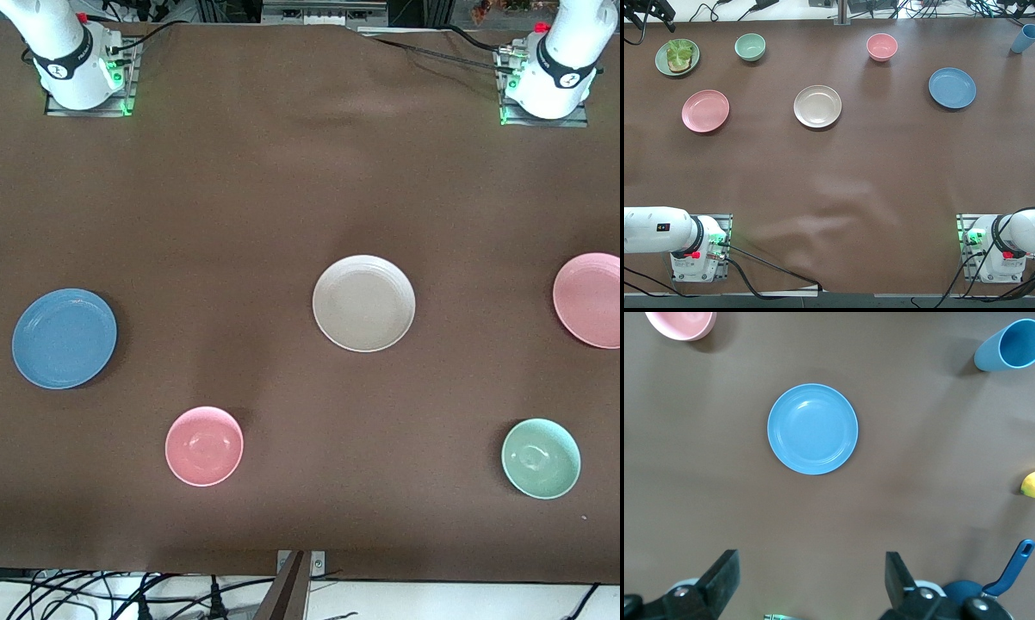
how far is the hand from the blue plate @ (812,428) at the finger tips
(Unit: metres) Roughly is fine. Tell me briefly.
The fingertips are 0.42 metres from the blue plate @ (812,428).
